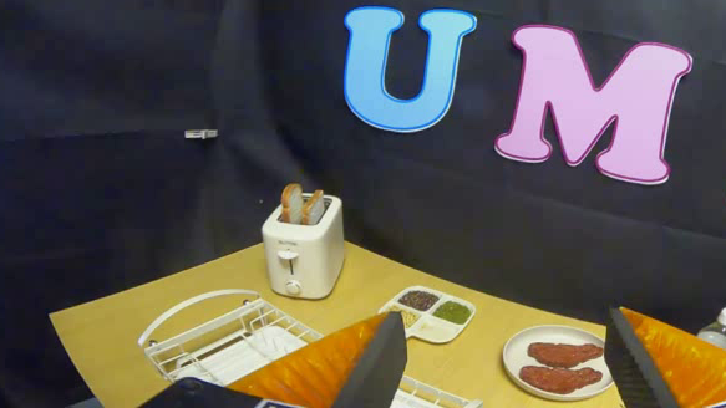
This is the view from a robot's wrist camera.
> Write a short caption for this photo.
A robot gripper reaches over a table set with kitchen items in front of a dark cloth backdrop.
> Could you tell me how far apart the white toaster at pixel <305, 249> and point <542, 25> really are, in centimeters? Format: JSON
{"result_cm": 62.1}
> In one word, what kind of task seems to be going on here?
Cooking
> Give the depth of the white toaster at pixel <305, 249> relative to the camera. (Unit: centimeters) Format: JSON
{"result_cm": 71.3}
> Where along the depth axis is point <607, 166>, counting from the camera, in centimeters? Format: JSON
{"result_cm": 62.4}
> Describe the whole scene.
A light wooden table holds a white toaster with bread in it, a white wire rack, a divided dish of seasonings or grains, and a plate with two reddish-brown pieces that look like meat. Behind it hangs a dark cloth with a large blue U and a pink M on it. Two black and orange gripper fingers reach in from the bottom of the view.
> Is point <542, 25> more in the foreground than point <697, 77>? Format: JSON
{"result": false}
